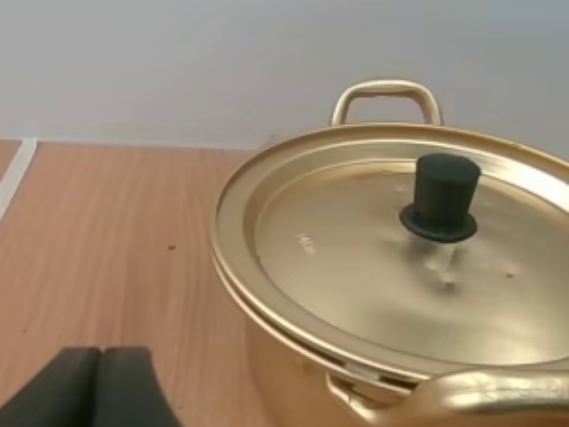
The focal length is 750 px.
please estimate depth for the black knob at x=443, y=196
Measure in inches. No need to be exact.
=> ~11 in
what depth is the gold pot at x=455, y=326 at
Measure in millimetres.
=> ~245 mm
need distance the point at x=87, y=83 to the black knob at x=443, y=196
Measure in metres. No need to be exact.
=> ~0.28 m
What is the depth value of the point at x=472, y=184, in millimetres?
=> ~271 mm
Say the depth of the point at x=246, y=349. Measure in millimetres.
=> ~304 mm
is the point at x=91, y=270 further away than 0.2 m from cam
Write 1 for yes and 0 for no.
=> 1
